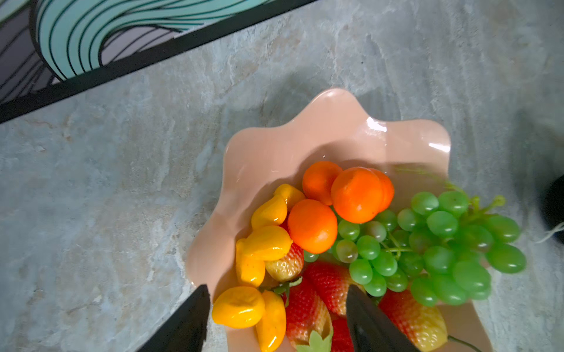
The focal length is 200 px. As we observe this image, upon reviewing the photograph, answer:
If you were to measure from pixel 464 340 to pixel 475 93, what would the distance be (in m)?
0.269

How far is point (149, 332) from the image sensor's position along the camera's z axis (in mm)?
200

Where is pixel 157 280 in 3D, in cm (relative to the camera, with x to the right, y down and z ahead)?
(-12.6, 9.9, 20.7)

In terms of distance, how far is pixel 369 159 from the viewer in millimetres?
203

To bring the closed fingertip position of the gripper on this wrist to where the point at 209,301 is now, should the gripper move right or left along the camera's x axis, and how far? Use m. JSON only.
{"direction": "left", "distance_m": 0.032}

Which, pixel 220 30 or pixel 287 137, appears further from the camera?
pixel 220 30

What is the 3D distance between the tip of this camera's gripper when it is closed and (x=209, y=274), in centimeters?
8.4

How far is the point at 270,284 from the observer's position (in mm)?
179

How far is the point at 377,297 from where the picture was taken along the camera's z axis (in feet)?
0.562

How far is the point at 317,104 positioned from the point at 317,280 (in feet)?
0.504

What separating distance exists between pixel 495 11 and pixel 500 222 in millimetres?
317

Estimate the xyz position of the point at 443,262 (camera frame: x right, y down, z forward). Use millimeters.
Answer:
(118, 55, 141)

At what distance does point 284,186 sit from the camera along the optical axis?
0.194m

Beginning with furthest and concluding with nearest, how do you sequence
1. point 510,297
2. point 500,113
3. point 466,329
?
point 500,113 → point 510,297 → point 466,329

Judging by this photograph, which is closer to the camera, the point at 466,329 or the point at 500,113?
the point at 466,329

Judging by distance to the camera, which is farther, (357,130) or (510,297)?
(510,297)

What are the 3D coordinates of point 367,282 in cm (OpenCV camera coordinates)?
(7.4, 7.8, 16.1)

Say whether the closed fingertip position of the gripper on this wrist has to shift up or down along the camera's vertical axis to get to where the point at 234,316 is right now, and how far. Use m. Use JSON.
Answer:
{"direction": "down", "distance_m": 0.044}

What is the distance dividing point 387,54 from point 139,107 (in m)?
0.317

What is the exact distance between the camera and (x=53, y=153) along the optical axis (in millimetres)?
222

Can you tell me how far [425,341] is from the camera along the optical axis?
0.494 feet

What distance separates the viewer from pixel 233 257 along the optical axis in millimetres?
176

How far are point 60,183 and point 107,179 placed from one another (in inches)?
2.01

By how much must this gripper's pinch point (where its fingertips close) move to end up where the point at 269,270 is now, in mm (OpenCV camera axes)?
(-7, 25, 81)

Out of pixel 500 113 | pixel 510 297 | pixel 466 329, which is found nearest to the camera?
pixel 466 329

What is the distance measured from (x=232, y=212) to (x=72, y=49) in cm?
26.7

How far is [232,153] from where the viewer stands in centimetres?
16.5
